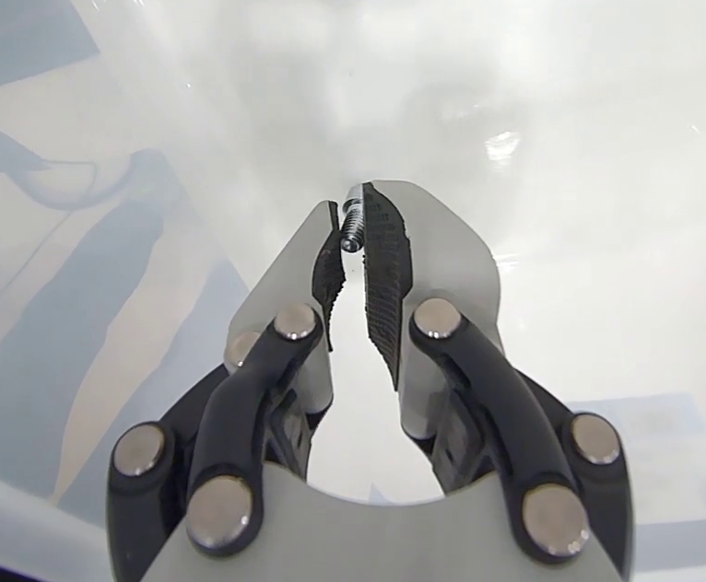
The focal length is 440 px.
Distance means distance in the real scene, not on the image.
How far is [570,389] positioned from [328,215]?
0.572ft

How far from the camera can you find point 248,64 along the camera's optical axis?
0.110 meters

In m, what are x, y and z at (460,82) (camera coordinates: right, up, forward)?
(0.026, 0.054, 0.108)

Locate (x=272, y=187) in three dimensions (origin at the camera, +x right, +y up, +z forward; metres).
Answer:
(-0.028, 0.033, 0.142)

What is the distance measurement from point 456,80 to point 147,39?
0.080 meters

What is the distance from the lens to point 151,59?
0.366ft

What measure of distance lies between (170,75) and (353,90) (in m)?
0.049

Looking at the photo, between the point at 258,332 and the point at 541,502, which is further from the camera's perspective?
the point at 258,332

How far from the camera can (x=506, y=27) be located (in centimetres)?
9.5

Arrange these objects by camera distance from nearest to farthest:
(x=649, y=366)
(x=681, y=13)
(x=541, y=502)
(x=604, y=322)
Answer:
1. (x=541, y=502)
2. (x=681, y=13)
3. (x=604, y=322)
4. (x=649, y=366)

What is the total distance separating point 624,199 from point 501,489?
0.110 meters

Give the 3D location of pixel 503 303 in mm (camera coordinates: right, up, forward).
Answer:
(59, -6, 180)

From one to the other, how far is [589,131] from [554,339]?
0.108 meters

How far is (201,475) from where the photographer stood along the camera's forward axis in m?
0.068

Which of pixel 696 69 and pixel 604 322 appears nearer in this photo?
pixel 696 69

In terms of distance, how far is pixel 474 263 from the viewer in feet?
0.329

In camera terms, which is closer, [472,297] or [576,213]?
[472,297]

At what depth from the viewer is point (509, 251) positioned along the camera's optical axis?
6.15 inches

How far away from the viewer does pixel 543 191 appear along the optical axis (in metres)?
0.133

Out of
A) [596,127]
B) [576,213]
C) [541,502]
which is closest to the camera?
[541,502]

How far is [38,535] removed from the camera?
0.079 m

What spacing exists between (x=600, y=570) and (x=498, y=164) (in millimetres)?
101

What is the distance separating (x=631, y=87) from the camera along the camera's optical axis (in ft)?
0.338
